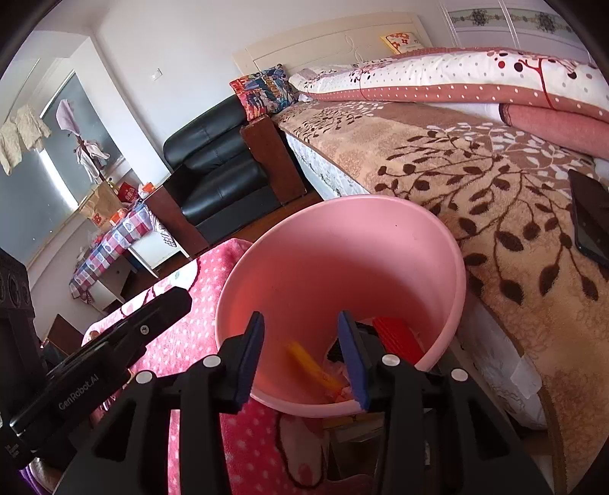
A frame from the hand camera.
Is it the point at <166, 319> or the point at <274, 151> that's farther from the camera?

point at <274, 151>

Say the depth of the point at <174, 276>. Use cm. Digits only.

35.5

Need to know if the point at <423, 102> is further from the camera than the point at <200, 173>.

no

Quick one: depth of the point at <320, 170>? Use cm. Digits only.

74.6

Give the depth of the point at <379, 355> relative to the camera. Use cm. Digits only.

8.1

